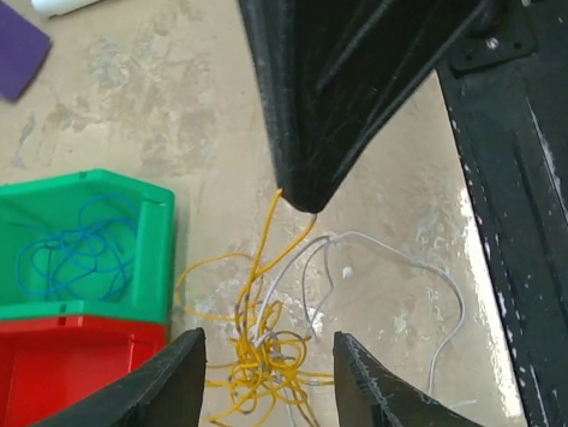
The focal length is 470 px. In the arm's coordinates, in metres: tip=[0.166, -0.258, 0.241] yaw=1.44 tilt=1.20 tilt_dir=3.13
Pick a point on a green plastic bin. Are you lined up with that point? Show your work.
Green plastic bin: pixel (4, 219)
Where the gripper would land if lowered straight down: (365, 397)
Gap right in the picture ≈ -0.320 m
Gap up in the picture ≈ 0.164 m
Picture right, in the arm's axes = (cos(yaw), sin(yaw)) = (cos(1.44), sin(1.44)) = (0.130, 0.991)
Picture up, in the arm's axes = (-sin(yaw), cos(yaw)) = (-0.991, 0.130)
Move = gap right × picture right + gap up × picture up = -0.320 × (0.130, 0.991) + 0.164 × (-0.991, 0.130) = (-0.204, -0.296) m
New position = tip + move = (0.166, -0.258) + (-0.204, -0.296) = (-0.038, -0.554) m
Length of the move = √((-0.204)² + (-0.296)²) = 0.359 m
Lined up (within 0.02 m)? 0.359 ≥ 0.02, so no
